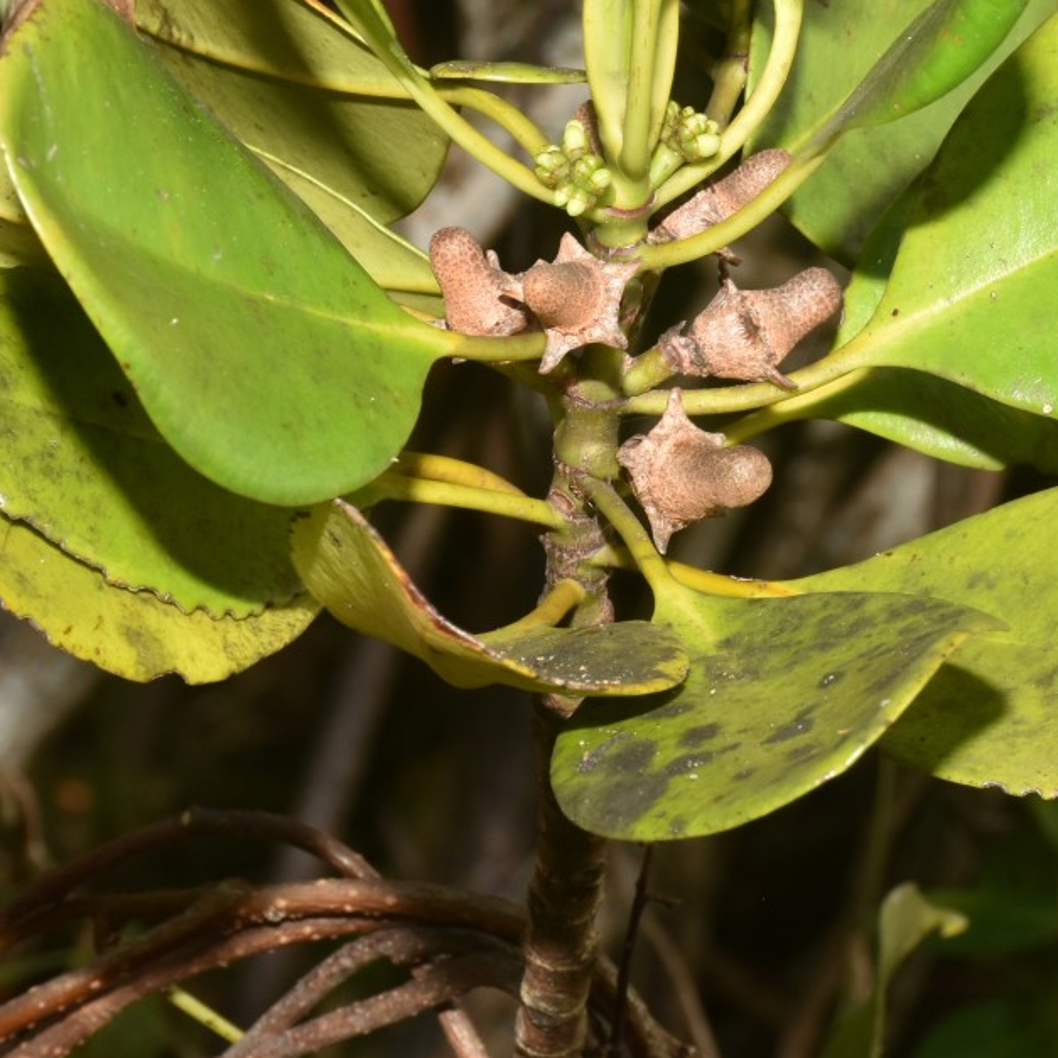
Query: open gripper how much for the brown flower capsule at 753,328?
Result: 0.5 inches
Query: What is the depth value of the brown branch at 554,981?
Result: 13.8 inches
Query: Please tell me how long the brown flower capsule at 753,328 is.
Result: 0.8 inches
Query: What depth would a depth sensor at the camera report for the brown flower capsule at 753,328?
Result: 13.3 inches
